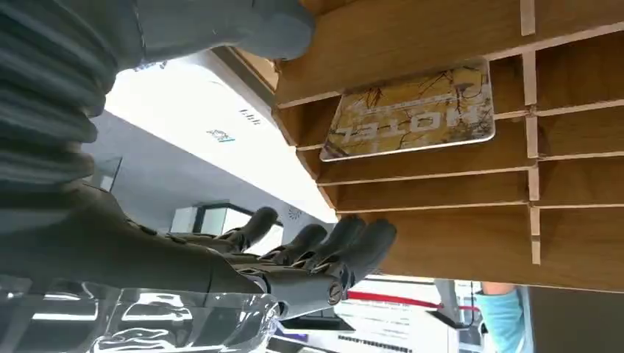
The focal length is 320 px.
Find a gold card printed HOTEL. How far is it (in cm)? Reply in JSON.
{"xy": [410, 112], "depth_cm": 10.7}
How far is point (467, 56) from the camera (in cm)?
10.8
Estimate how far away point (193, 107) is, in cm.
26.2
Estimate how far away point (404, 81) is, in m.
0.121
